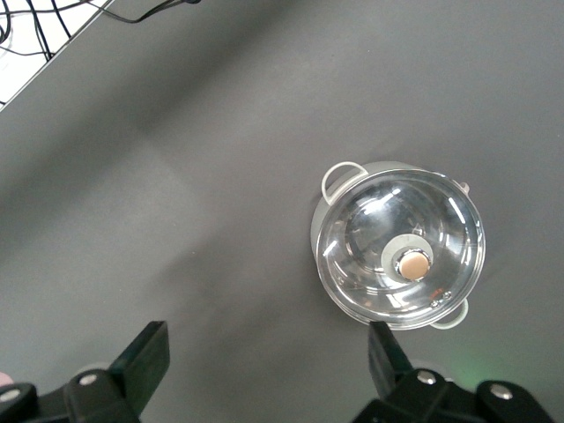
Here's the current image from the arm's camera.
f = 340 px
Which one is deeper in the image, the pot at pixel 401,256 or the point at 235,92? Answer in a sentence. The point at 235,92 is the farther one.
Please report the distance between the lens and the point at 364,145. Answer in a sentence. Its depth is about 23.3 in.
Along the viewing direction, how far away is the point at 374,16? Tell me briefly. Maybe 21.8 in.
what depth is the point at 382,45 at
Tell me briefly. 22.1 in.
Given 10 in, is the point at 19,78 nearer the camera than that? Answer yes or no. no
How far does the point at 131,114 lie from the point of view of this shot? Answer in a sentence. The depth is 23.3 in.
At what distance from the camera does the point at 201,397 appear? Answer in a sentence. It's roughly 27.0 in from the lens.
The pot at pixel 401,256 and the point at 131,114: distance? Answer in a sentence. My estimate is 19.7 in.
